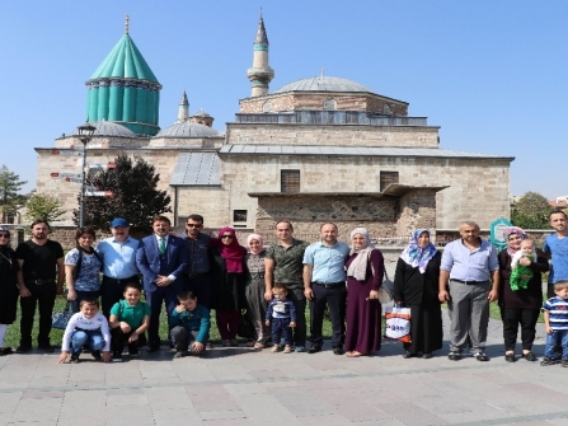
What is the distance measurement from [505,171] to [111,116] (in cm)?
2943

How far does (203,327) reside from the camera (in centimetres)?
616

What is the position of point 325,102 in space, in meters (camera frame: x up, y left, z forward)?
(5.79, -2.20, 30.59)

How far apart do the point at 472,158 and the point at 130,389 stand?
77.9ft

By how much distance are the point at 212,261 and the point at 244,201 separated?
18.6m

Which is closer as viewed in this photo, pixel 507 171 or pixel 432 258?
pixel 432 258

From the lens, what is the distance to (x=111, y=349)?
19.4 feet

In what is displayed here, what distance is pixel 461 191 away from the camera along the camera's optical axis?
25982 millimetres

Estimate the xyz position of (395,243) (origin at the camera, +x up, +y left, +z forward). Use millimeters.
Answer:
(-667, -2450, 12772)

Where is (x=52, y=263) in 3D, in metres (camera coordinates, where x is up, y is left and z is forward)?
(-0.54, 2.48, 6.33)

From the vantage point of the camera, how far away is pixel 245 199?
25086 mm

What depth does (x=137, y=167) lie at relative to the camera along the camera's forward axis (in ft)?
91.0

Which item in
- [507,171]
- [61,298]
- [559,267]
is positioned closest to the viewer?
[559,267]

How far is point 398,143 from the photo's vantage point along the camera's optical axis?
28842 mm

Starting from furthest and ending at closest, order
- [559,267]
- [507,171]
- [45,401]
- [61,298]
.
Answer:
1. [507,171]
2. [61,298]
3. [559,267]
4. [45,401]

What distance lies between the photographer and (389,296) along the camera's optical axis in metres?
6.31

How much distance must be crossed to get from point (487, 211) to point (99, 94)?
101 ft

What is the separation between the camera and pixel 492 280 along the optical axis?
6.26 meters

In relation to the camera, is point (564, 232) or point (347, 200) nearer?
point (564, 232)

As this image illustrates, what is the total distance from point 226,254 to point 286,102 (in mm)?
25338

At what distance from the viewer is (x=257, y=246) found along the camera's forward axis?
6574mm

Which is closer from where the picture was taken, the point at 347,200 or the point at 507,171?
the point at 347,200

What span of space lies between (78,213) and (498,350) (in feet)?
81.5
